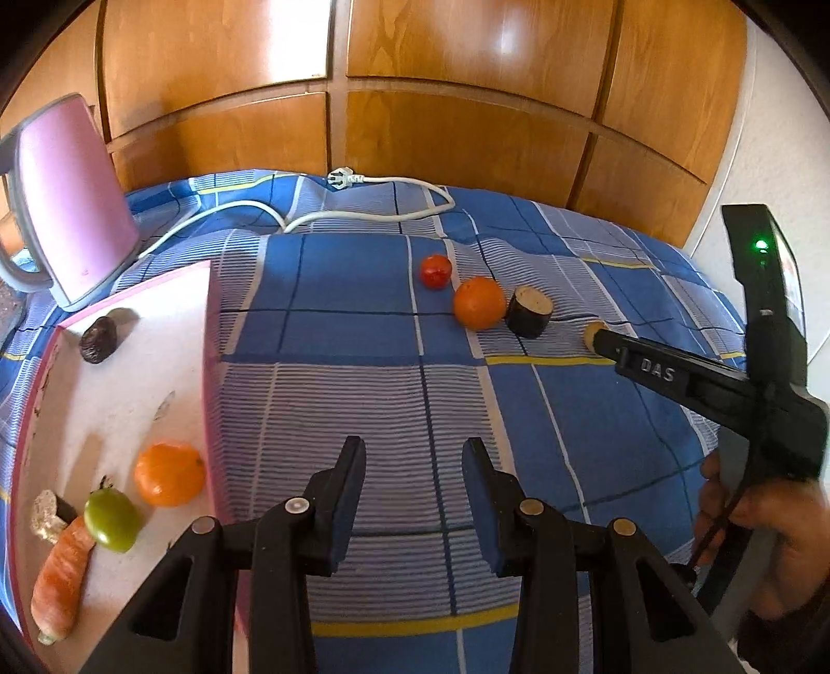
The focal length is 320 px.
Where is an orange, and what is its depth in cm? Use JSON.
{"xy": [480, 305], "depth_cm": 21.4}
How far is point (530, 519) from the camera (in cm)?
7.0
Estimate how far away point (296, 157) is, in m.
0.351
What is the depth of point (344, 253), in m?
0.261
